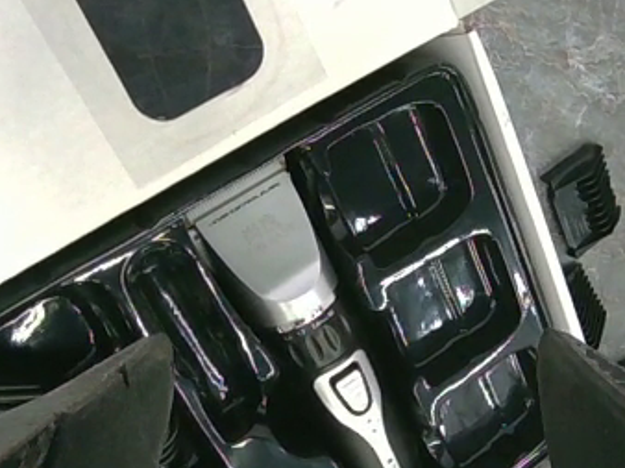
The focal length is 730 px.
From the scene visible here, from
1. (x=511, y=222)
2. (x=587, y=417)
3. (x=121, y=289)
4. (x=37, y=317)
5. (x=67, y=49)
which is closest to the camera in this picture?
(x=587, y=417)

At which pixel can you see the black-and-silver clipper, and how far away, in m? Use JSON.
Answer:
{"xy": [315, 311], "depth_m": 0.270}

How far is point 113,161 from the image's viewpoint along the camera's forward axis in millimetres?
219

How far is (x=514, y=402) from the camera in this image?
331mm

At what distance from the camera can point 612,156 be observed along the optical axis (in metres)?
0.384

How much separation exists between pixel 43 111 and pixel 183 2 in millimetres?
51

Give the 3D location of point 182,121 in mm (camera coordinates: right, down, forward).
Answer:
(-39, -34, 225)

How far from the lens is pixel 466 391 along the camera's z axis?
314mm

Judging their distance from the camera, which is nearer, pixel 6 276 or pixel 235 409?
pixel 6 276

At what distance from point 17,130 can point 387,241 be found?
5.47 inches

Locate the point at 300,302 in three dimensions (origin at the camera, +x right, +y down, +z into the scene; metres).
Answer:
(-0.004, 0.025, 0.268)

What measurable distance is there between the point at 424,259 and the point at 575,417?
169 millimetres

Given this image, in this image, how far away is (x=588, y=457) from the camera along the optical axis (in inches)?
4.38

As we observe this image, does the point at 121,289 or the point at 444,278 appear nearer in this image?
the point at 121,289

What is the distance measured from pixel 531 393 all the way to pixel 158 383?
0.241 m

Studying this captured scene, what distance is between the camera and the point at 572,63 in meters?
0.360

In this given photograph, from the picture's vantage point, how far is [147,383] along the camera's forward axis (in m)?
0.131

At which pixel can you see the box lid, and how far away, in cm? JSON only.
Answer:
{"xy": [37, 34], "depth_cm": 20.4}

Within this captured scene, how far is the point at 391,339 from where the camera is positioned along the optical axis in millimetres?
294
